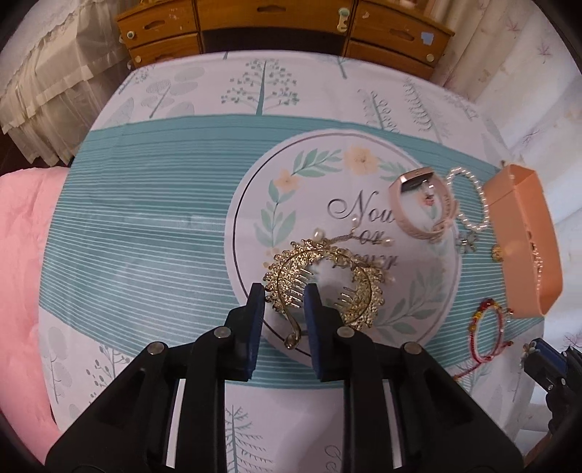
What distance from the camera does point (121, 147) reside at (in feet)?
0.609

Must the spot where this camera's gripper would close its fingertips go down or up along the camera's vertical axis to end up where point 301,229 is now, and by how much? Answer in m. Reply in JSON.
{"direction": "up", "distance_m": 0.035}

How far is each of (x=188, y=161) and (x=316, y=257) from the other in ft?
0.448

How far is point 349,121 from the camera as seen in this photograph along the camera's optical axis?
0.203 m

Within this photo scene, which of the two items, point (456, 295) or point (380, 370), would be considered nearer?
point (380, 370)

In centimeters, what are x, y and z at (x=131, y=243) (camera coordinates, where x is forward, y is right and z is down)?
(15.3, -12.7, 1.1)

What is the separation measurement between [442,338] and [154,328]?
22.7 cm

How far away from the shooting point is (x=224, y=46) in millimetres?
576

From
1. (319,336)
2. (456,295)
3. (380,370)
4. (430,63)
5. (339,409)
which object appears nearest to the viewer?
(380,370)

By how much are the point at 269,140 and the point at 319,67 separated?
155 mm

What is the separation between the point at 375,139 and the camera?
0.646 ft

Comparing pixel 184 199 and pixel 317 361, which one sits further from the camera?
pixel 184 199

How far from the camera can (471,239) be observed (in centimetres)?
16.6

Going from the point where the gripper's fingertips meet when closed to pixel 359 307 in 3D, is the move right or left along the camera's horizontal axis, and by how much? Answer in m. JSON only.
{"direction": "right", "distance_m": 0.051}

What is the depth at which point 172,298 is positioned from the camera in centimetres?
14.2

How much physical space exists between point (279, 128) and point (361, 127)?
8.4cm

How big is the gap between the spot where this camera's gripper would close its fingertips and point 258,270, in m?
0.028

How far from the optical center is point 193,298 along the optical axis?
143mm

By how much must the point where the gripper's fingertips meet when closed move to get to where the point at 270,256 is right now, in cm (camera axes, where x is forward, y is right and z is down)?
(2.4, -1.0, -1.6)

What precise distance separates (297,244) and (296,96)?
6.48 inches

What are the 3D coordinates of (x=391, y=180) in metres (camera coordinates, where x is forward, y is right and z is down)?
(0.181, 0.095, -0.044)

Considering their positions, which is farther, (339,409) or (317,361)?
(339,409)

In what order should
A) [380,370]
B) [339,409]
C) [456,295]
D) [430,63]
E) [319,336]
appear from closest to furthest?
1. [380,370]
2. [319,336]
3. [339,409]
4. [456,295]
5. [430,63]

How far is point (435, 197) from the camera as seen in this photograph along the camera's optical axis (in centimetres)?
17.9

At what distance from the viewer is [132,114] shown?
0.204 meters

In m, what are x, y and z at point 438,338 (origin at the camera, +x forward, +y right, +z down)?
(0.136, 0.125, 0.090)

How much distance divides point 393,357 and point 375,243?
0.341 feet
